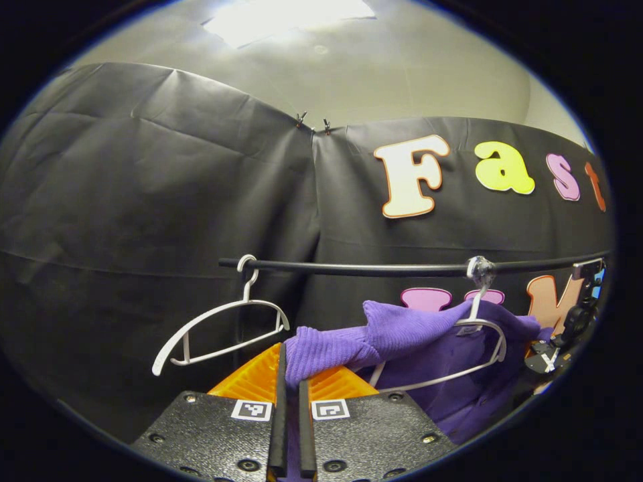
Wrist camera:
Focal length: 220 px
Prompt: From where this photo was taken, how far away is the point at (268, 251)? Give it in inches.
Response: ~21.7 in

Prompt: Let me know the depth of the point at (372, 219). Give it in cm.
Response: ~67.7 cm

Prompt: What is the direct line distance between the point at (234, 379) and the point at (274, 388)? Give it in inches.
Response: ~0.9 in

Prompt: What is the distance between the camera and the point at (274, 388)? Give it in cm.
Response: ~7.9 cm

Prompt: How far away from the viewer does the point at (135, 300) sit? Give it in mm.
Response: ~265 mm

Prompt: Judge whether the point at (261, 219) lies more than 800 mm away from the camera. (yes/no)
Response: no

